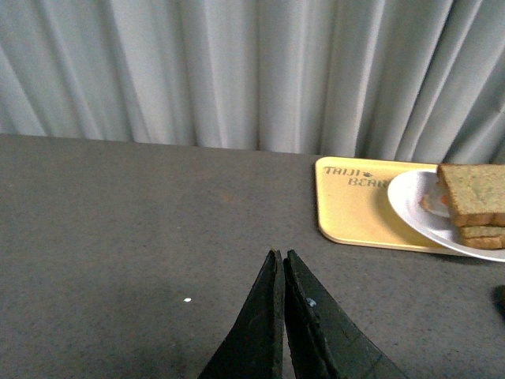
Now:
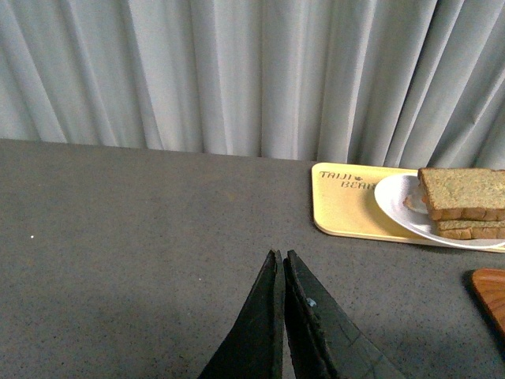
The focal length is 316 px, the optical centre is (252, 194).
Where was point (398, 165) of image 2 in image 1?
[411, 158]
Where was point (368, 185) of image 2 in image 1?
[378, 182]
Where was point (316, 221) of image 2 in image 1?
[320, 226]
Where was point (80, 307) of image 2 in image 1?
[46, 337]
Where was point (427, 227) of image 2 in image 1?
[448, 232]
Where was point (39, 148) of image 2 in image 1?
[17, 142]
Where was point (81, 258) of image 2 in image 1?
[52, 274]
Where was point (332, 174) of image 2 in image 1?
[338, 170]
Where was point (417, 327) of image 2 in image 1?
[445, 360]
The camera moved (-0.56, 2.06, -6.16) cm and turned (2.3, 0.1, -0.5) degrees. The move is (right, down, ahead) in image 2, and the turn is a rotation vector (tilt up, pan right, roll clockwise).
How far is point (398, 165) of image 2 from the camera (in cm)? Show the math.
Same point in image 1: (411, 158)
Lens distortion: small
Corrected for the turn = (411, 158) rotated by (-2.3, -0.1, 0.5) degrees = (410, 172)
Shift in x = 410 − 398 = 12 px
Pixels from centre = 410 − 252 = 158 px
Depth = (focal length × move right − pixels from centre × move ahead) ÷ shift = (316 × (-0.56) − 158 × (-6.16)) ÷ 12 = (-176.96 − (-973.28)) ÷ 12 = 796.32 ÷ 12 = 66.4 cm
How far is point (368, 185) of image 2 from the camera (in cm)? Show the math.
Same point in image 1: (378, 182)
Lens distortion: small
Corrected for the turn = (378, 182) rotated by (-2.3, -0.1, 0.5) degrees = (377, 196)
Shift in y = 196 − 185 = 11 px
Pixels from centre = 196 − 194 = 2 px
Depth = (focal length × move down − pixels from centre × move ahead) ÷ shift = (316 × 2.06 − 2 × (-6.16)) ÷ 11 = (650.96 − (-12.32)) ÷ 11 = 663.28 ÷ 11 = 60.3 cm
